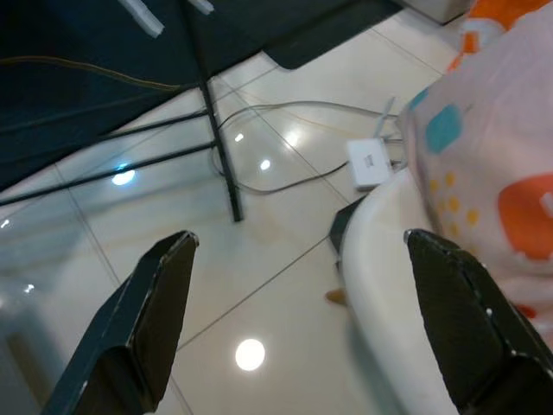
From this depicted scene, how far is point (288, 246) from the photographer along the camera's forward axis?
921 mm

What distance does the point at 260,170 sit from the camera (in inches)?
40.01

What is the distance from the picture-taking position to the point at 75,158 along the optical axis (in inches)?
41.55

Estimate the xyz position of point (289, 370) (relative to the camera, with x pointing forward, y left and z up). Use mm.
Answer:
(799, -25, -375)

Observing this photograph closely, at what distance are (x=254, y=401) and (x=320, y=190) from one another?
1.797 ft

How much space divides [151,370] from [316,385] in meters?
0.812

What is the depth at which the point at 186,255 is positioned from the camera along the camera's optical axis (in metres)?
0.103

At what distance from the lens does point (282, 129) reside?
1.080 metres

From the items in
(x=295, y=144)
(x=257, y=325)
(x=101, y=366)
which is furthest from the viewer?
(x=295, y=144)

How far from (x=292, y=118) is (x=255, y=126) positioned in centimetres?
12.0

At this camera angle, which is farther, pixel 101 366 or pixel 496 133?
pixel 496 133

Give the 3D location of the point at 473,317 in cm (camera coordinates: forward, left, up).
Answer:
(7.6, -4.2, -2.4)

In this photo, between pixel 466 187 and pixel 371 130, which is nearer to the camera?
pixel 466 187

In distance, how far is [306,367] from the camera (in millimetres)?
803

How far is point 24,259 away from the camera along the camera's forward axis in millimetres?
912

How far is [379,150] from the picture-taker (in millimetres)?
997

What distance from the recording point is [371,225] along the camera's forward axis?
1.655 feet

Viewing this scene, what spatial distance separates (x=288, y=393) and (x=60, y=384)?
0.818 meters

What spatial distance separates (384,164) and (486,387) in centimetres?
95.6

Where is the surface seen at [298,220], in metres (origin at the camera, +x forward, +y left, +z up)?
(0.948, -0.052, -0.037)

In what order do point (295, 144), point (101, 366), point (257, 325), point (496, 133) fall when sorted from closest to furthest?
point (101, 366) < point (496, 133) < point (257, 325) < point (295, 144)

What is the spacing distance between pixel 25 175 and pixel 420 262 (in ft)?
3.971

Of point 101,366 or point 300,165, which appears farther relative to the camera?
point 300,165
